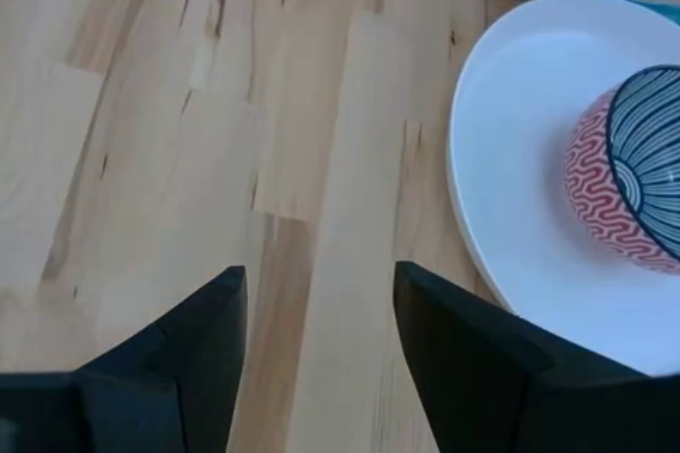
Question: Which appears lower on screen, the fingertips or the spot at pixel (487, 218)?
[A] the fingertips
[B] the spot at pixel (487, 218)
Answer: [A] the fingertips

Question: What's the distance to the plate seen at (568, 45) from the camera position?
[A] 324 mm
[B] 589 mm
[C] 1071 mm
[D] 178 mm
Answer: [A] 324 mm

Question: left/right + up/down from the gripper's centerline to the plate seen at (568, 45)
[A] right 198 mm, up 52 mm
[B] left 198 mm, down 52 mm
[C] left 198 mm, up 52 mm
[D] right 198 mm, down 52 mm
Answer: [A] right 198 mm, up 52 mm

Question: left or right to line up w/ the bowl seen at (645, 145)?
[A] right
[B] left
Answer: [A] right

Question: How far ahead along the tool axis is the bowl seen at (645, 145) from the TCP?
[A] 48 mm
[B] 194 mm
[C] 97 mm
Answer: [B] 194 mm

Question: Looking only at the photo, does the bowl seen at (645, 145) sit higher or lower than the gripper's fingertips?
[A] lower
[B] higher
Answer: [B] higher

